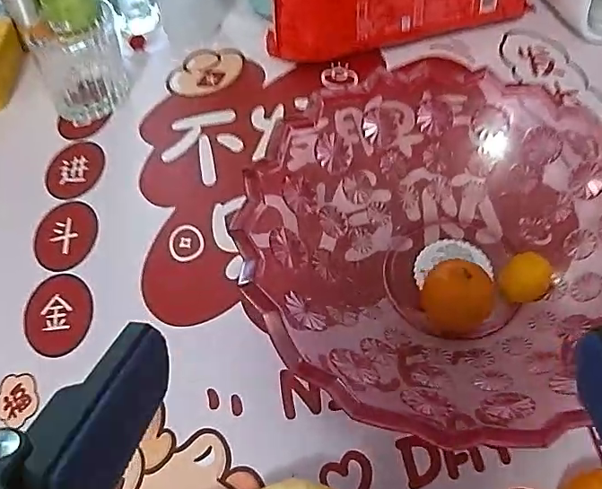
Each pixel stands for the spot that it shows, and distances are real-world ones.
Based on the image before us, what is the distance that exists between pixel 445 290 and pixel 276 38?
0.29 m

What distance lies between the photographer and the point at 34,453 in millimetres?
77

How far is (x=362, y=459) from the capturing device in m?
0.30

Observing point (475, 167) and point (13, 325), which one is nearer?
point (13, 325)

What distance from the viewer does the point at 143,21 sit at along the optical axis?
1.749 ft

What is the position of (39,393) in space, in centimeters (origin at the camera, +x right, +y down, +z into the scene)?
(-17.2, 10.0, 32.5)

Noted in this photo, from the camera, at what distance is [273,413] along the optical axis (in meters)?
0.32

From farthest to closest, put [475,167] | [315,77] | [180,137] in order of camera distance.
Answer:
[315,77] → [180,137] → [475,167]

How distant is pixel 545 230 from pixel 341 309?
0.16m

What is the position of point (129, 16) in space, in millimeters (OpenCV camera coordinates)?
(-188, -235, 531)

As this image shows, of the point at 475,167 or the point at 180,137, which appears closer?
the point at 475,167

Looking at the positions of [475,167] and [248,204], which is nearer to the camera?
[248,204]

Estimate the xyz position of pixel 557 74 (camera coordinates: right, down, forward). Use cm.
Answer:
(25.2, -16.6, 48.4)

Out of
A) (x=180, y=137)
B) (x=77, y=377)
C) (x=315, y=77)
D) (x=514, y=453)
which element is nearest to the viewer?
(x=514, y=453)

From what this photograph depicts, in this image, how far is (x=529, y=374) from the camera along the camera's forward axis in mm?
291

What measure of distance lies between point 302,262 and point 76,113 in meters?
0.27

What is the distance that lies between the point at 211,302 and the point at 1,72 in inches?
13.41

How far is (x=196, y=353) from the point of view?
1.118 ft

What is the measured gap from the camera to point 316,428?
310mm

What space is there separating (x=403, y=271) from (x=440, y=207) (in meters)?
0.06

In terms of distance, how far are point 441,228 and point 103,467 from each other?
33.1cm

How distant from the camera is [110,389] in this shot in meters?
0.09

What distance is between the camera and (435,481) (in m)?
0.29
